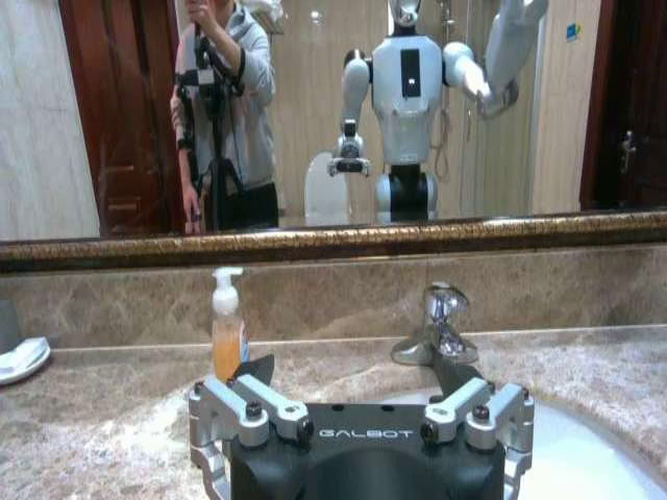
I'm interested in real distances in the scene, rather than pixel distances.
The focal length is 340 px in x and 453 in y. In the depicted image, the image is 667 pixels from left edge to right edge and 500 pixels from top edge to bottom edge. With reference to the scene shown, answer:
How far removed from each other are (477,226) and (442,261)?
72 millimetres

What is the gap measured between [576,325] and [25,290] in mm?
959

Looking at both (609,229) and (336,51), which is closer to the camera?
(609,229)

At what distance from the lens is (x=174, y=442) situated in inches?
16.36

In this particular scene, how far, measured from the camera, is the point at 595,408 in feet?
1.415

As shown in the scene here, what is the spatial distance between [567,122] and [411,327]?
5.315 feet

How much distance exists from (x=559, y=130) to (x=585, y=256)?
4.899 ft

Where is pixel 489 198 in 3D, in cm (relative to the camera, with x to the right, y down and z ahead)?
(109.8, -30.0, 246.5)

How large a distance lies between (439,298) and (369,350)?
0.478 ft

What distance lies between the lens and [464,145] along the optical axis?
2.529 m

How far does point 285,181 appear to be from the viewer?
2.655 metres

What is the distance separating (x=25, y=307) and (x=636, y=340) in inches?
40.77

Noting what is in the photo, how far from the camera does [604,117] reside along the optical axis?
1481mm

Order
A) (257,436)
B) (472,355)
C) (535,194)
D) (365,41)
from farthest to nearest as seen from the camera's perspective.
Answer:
(365,41)
(535,194)
(472,355)
(257,436)

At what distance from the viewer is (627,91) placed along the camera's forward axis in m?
1.457

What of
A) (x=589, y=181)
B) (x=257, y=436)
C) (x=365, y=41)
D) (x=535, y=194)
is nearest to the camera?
(x=257, y=436)

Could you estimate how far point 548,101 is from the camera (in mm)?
1863

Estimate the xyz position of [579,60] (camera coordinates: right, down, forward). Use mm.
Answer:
(1162, -693, 1627)

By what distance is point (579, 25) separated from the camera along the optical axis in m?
1.633

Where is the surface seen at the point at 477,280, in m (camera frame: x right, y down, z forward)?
(0.238, 0.034, 0.578)

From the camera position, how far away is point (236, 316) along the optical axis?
1.635 ft

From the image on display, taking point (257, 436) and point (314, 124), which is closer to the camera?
point (257, 436)

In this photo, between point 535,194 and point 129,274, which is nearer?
point 129,274
